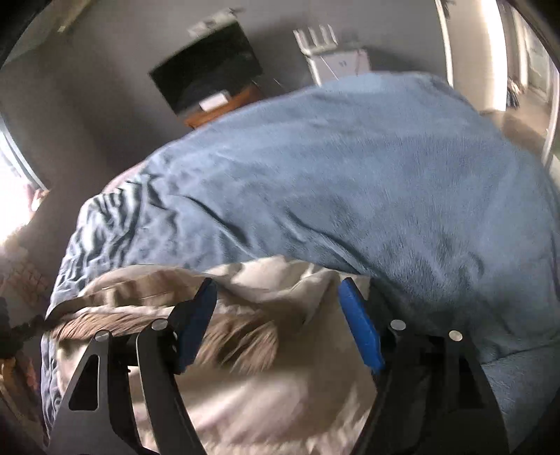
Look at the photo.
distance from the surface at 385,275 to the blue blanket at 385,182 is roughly 12.6 cm
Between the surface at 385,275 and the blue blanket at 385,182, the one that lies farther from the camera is the blue blanket at 385,182.
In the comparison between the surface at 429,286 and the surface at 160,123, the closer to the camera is the surface at 429,286.
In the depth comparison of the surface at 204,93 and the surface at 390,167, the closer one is the surface at 390,167.
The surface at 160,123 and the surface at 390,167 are 175.3 cm apart.
